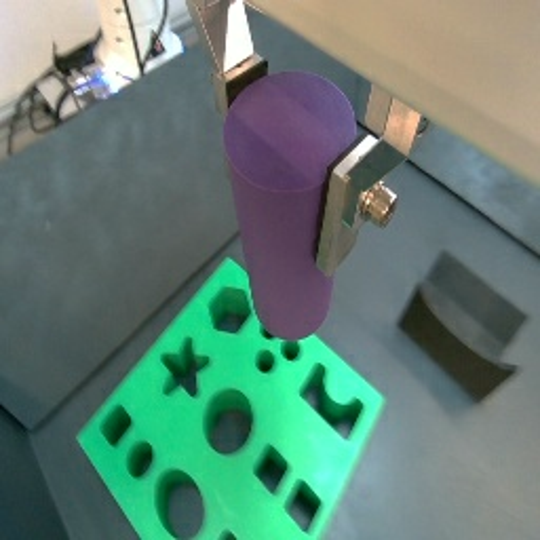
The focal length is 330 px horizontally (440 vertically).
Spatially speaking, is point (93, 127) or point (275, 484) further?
point (93, 127)

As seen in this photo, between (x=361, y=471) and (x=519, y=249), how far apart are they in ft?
1.258

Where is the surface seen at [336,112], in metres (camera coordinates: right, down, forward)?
(0.027, -0.045, 0.124)

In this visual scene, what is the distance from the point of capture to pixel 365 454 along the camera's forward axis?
38.4 centimetres

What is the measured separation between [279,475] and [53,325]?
0.975 ft

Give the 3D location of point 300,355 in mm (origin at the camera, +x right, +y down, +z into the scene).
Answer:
(43, 73, 385)

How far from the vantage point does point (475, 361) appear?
1.259 ft

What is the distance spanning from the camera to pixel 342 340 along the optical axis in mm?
450

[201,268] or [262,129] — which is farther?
[201,268]

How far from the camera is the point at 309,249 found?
0.134m

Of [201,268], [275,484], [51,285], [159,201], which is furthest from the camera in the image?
[201,268]

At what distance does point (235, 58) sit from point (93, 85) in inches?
24.49

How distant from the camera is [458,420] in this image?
40.1 cm

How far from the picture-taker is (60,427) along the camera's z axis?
394mm

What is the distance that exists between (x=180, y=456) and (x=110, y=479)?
0.069 meters

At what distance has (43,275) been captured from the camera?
1.263 ft

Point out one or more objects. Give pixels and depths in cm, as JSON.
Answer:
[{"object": "green board", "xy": [140, 403], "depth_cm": 35.8}, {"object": "purple cylinder peg", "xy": [279, 222], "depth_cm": 12.1}]

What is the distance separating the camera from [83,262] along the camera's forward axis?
409mm
